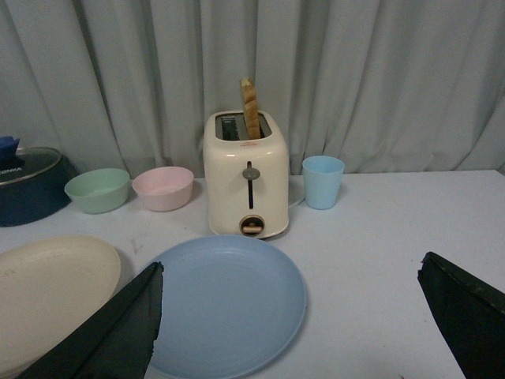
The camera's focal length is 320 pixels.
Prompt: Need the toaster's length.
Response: 17.5 cm

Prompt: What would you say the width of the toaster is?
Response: 12.5 cm

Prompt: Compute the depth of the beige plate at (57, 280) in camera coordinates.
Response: 44.2 cm

